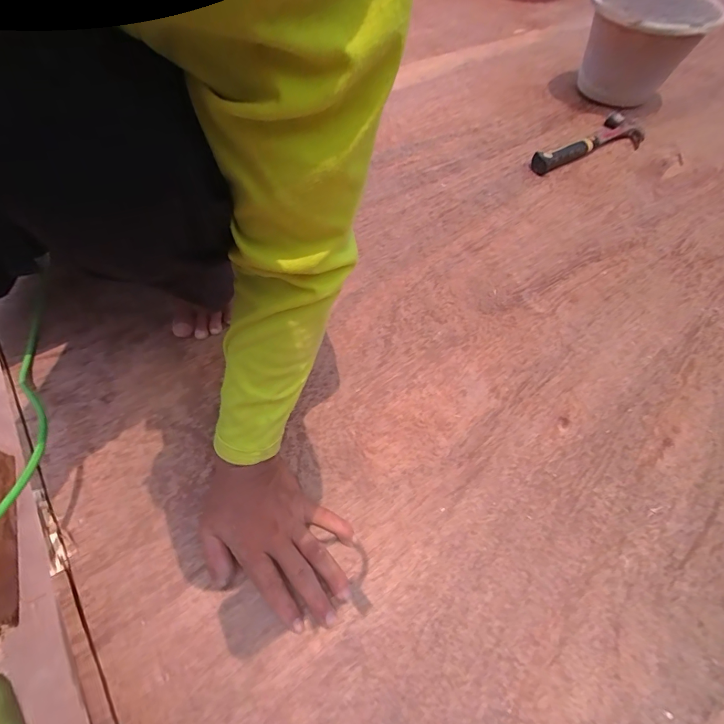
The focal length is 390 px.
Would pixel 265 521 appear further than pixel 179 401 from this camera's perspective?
No

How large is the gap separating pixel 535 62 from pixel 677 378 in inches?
35.89

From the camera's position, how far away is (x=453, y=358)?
0.500 m

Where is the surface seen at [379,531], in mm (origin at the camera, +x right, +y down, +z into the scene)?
(17, 169, 393)

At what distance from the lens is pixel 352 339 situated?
1.686 ft

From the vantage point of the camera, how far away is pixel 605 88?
2.559 ft

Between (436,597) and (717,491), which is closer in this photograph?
(436,597)

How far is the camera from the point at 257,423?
35.9 cm

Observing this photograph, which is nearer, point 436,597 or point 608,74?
point 436,597

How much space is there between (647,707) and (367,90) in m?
0.491

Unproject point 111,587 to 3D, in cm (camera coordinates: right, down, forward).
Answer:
(-23.2, 20.8, 35.6)

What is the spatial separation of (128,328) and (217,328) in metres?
0.124

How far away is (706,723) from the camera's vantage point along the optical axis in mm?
326

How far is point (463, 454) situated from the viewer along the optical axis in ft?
1.439

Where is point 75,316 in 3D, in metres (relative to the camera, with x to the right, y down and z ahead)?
(-0.404, -0.065, 0.536)

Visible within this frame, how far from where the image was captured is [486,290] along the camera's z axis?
1.831 feet

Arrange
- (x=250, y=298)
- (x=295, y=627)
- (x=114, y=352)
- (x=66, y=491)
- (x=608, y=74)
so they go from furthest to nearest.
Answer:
1. (x=608, y=74)
2. (x=114, y=352)
3. (x=66, y=491)
4. (x=295, y=627)
5. (x=250, y=298)

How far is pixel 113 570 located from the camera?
36.3 centimetres

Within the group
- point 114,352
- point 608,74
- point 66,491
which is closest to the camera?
point 66,491

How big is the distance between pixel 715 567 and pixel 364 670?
349 millimetres

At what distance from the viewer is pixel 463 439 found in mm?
448

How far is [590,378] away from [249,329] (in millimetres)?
421

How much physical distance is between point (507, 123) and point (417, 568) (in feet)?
2.829
